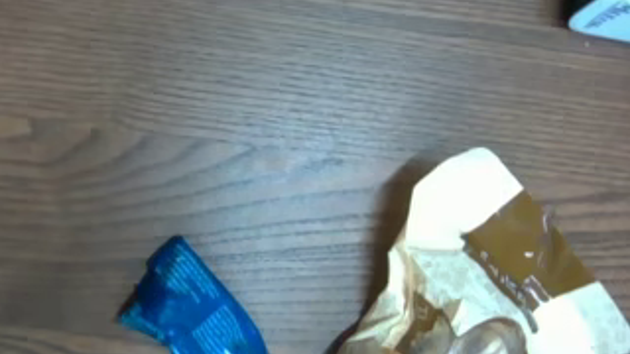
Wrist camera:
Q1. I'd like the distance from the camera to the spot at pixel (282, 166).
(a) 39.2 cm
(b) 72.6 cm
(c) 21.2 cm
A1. (a) 39.2 cm

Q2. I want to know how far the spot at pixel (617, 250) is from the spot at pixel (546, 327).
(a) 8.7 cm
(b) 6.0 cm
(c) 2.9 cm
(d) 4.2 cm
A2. (a) 8.7 cm

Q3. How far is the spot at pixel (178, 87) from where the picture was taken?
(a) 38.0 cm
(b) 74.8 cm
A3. (a) 38.0 cm

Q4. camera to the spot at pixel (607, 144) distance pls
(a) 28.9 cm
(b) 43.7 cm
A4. (b) 43.7 cm

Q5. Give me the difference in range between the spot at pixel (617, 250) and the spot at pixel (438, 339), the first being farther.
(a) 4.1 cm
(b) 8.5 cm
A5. (b) 8.5 cm

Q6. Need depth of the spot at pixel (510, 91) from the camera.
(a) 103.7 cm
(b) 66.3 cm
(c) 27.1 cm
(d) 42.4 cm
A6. (d) 42.4 cm

